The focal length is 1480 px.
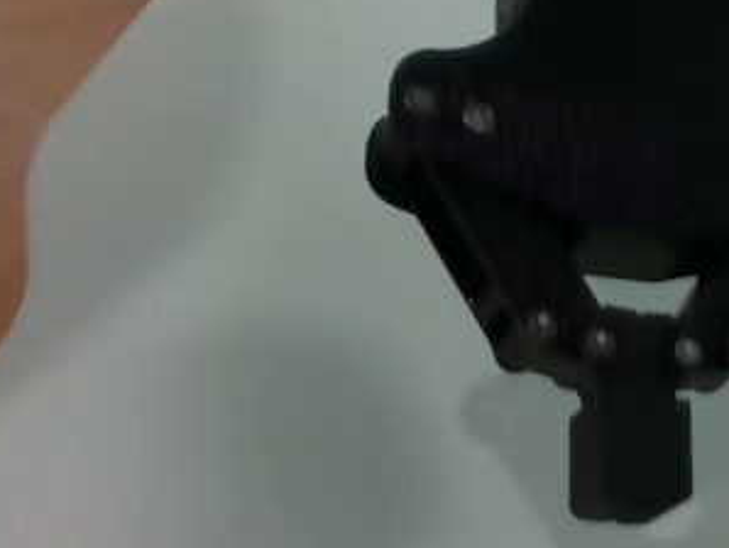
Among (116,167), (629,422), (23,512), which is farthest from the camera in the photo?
(116,167)

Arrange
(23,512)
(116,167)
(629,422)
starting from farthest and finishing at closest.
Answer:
(116,167), (23,512), (629,422)

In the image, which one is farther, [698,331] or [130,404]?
[130,404]

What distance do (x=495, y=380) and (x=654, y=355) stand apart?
132 millimetres

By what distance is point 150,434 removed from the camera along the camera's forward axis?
13.31 inches

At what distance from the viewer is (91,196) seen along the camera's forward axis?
375 millimetres

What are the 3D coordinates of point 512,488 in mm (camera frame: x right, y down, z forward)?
(34, 50, 341)

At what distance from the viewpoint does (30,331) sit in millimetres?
350

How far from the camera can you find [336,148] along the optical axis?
393 mm

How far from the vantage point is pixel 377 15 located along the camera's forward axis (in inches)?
16.62

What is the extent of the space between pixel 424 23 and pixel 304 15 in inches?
1.32

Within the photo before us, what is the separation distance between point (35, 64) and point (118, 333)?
1.032 m

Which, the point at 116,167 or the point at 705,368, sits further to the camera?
the point at 116,167

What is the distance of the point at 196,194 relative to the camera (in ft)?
1.242

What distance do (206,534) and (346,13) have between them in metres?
0.163

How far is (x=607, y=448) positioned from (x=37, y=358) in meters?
0.164

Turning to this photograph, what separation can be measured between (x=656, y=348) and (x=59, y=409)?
0.160 m

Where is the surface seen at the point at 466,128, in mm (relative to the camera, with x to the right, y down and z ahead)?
(15, -22, 227)

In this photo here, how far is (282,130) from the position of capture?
15.52 inches

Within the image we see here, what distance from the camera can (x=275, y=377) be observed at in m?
0.351

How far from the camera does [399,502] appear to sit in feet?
1.102

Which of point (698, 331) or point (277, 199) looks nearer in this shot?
point (698, 331)

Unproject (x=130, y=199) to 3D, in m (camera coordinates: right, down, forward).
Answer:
(-0.057, -0.018, 0.375)
